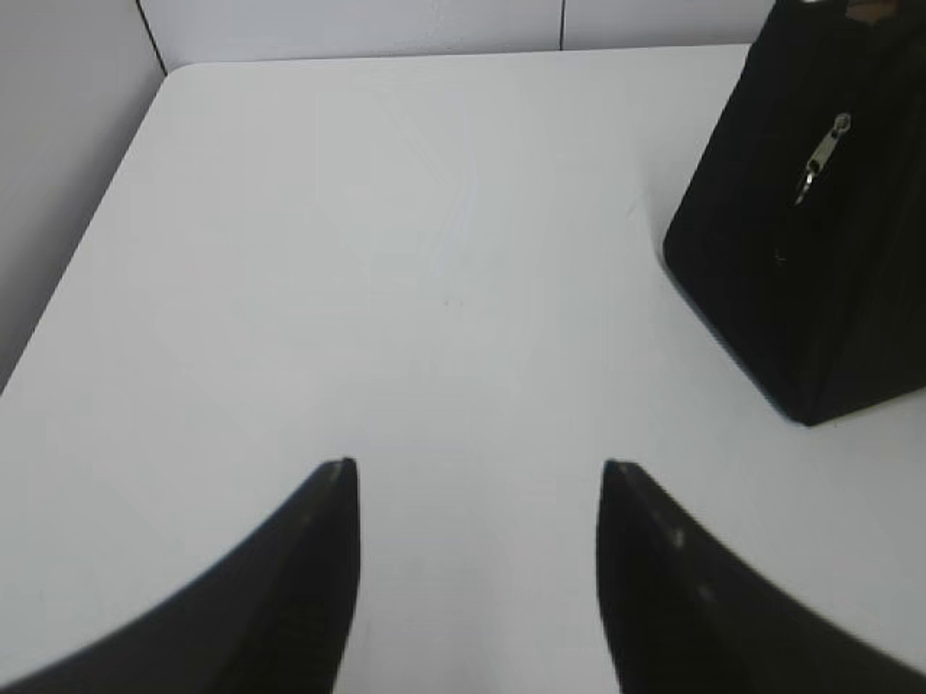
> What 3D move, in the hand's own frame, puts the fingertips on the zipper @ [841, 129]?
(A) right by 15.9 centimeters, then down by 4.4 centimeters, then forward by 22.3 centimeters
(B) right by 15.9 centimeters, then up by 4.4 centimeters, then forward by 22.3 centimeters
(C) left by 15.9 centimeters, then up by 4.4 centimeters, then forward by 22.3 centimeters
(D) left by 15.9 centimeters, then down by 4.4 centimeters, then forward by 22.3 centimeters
(B)
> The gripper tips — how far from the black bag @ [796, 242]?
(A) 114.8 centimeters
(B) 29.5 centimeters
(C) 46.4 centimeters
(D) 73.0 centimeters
(B)
